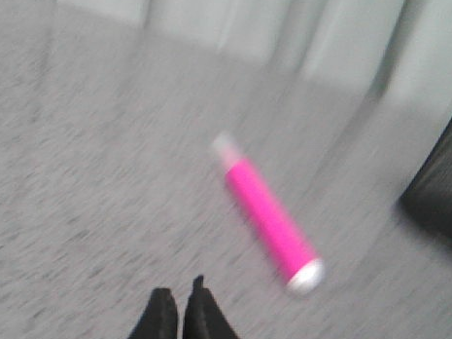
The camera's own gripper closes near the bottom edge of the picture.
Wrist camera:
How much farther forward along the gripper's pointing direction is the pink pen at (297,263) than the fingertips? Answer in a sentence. Along where the gripper points, the separation between its tips and the pink pen at (297,263) is 11.0cm.
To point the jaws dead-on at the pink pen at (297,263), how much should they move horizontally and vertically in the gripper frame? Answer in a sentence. To center the pink pen at (297,263) on the tool axis, the gripper moves 5.8cm to the right and 4.7cm down.
